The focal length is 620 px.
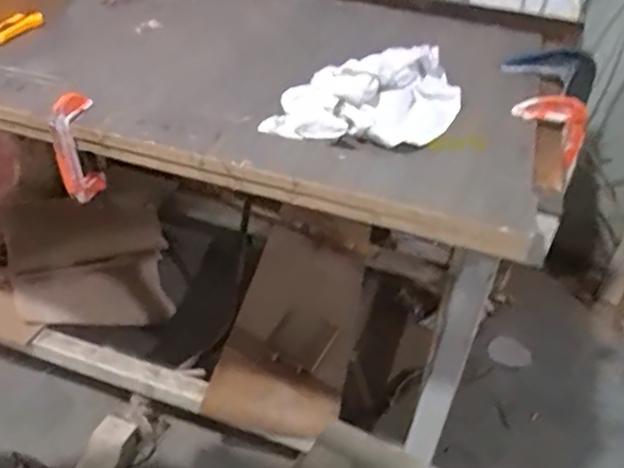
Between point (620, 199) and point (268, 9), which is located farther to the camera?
point (620, 199)

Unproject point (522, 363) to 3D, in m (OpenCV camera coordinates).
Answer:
(0.539, 0.332, 1.587)

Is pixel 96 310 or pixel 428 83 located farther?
pixel 96 310

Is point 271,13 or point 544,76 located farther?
point 271,13

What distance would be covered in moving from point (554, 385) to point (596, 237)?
1.555ft

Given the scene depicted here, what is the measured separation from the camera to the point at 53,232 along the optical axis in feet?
5.201

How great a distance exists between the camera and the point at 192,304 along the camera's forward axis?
1.725 m

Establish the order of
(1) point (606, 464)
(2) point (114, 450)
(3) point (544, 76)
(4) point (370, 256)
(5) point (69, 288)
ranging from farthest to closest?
1. (4) point (370, 256)
2. (5) point (69, 288)
3. (1) point (606, 464)
4. (2) point (114, 450)
5. (3) point (544, 76)

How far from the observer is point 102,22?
132.9cm

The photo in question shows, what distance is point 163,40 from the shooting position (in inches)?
51.57

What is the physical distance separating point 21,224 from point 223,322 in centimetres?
57.7

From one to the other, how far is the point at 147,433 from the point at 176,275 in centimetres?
55.2

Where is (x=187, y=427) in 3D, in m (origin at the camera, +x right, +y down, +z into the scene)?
(-0.280, 0.435, 1.367)

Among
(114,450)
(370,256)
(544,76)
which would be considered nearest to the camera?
(544,76)

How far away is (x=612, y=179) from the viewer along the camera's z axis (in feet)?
5.578

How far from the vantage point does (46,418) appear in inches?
55.12

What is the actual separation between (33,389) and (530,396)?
1.196 metres

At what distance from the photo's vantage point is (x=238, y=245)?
1743mm

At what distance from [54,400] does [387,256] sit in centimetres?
94.4

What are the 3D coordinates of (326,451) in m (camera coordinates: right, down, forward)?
(0.018, 0.280, 0.785)

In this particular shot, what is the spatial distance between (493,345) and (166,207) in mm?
1007

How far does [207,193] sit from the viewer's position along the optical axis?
1.838 meters

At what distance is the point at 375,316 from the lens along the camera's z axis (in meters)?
1.775
